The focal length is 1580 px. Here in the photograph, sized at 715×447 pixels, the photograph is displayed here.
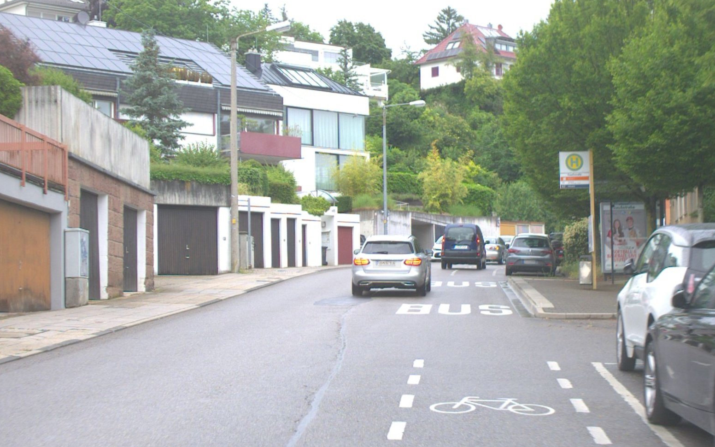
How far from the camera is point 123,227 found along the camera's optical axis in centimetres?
3551

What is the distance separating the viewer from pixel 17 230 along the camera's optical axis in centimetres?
2817

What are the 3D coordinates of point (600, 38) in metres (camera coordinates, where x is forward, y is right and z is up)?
(38.84, 5.95, 4.50)

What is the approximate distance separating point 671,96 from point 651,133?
844mm

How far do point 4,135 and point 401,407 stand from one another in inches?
590

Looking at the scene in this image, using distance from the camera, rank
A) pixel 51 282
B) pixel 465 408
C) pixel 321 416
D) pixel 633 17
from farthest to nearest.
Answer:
pixel 633 17 > pixel 51 282 > pixel 465 408 > pixel 321 416

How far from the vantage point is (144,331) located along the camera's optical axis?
80.8 feet

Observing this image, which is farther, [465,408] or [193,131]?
[193,131]

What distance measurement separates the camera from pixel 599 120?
124 feet

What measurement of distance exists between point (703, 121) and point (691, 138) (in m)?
0.38

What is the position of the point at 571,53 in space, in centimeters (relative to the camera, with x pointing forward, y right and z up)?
(3785, 510, 403)

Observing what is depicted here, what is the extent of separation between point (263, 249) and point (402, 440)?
48162mm

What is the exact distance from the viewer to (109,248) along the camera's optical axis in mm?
35164

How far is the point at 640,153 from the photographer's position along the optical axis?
103 ft

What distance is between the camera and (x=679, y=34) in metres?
31.6

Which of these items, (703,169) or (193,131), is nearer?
(703,169)

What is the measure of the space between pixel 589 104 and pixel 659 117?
6491 mm

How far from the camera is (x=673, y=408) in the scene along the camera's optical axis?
11.9 meters

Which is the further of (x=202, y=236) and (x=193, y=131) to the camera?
(x=193, y=131)

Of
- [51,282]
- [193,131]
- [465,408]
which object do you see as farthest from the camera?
[193,131]

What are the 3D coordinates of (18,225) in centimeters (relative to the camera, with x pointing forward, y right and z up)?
(2820, -607, -3)

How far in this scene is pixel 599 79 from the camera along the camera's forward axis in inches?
1470

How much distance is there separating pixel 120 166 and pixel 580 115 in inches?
428
